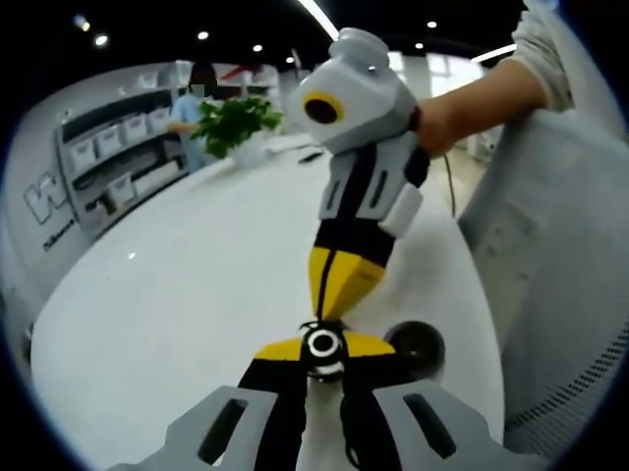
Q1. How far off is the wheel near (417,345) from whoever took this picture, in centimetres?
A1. roughly 10.5 centimetres

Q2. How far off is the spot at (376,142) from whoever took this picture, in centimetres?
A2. roughly 13.1 centimetres

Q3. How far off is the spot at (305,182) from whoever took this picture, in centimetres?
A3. roughly 44.3 centimetres

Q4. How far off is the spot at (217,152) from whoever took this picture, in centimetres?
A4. roughly 66.1 centimetres

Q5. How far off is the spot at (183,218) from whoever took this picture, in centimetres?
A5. roughly 41.4 centimetres

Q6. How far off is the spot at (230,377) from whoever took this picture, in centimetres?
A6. roughly 12.0 centimetres

